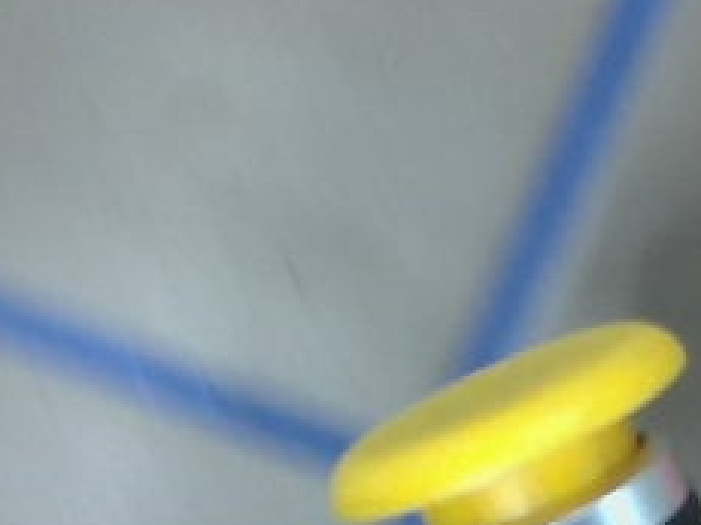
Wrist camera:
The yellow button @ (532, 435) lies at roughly 13.3 cm from the camera.
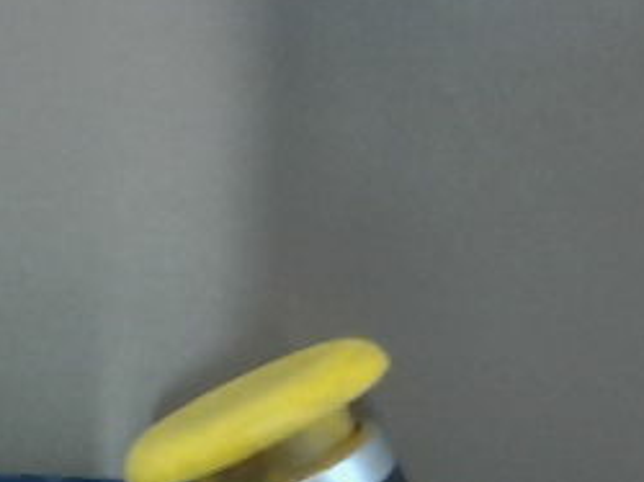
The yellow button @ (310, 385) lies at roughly 15.5 cm from the camera.
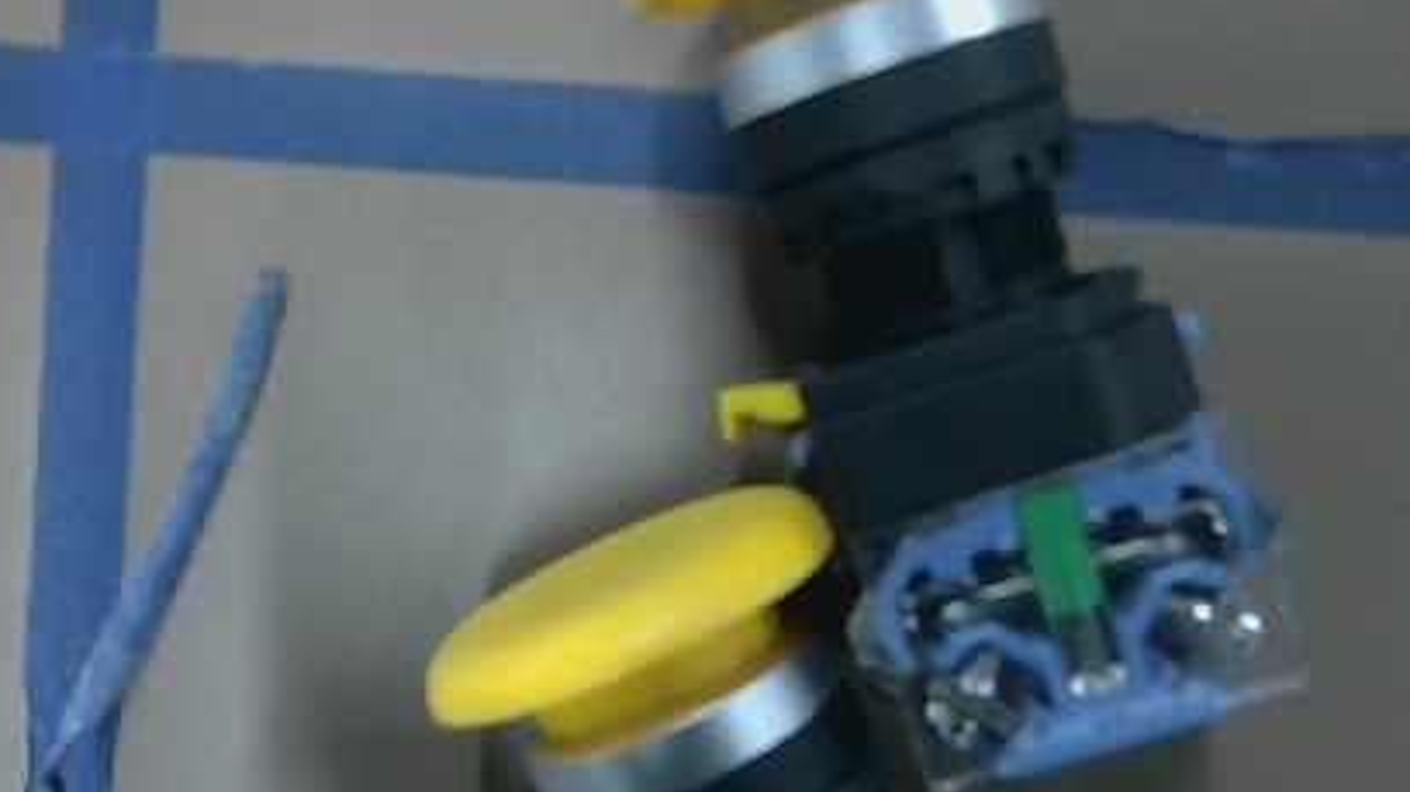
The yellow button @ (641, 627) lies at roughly 13.0 cm from the camera.
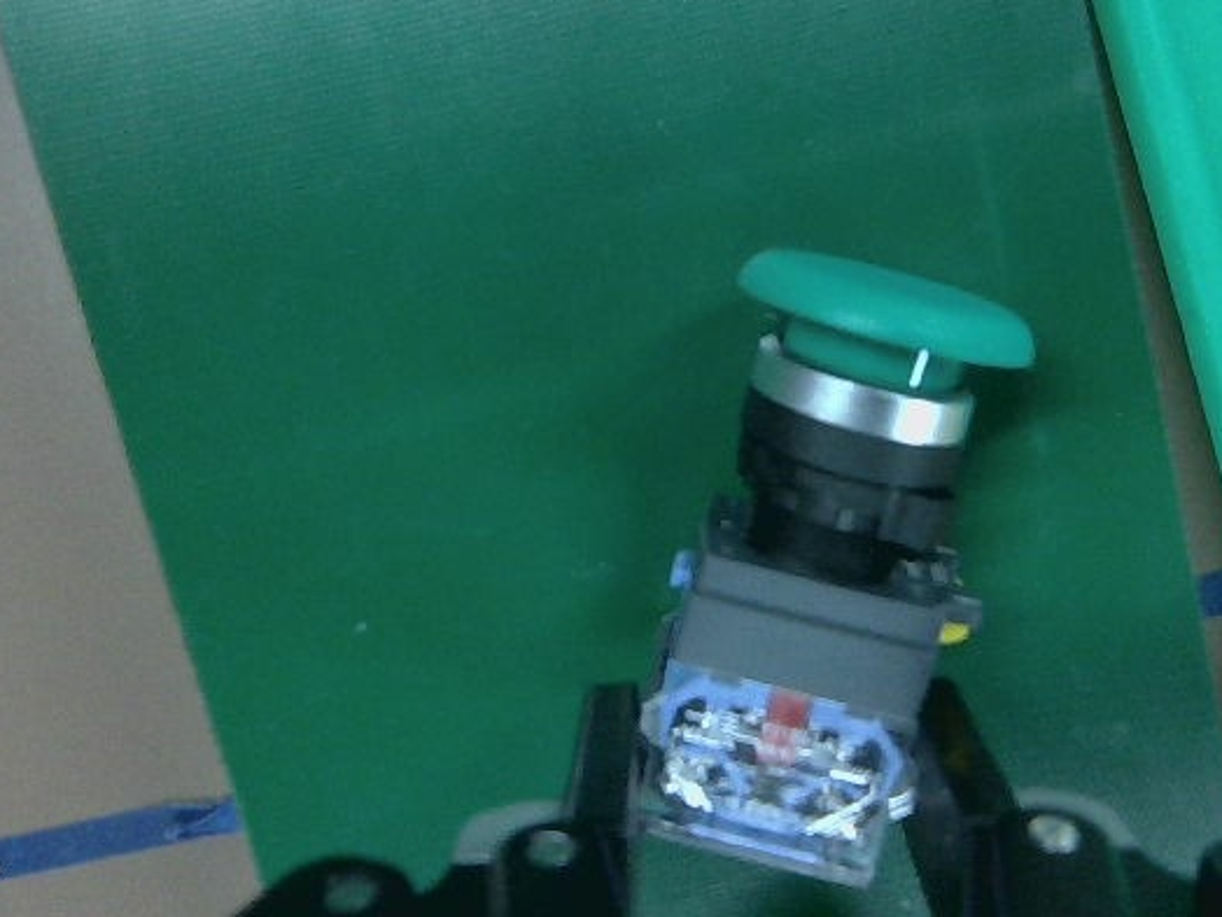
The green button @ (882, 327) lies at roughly 12.7 cm from the camera.
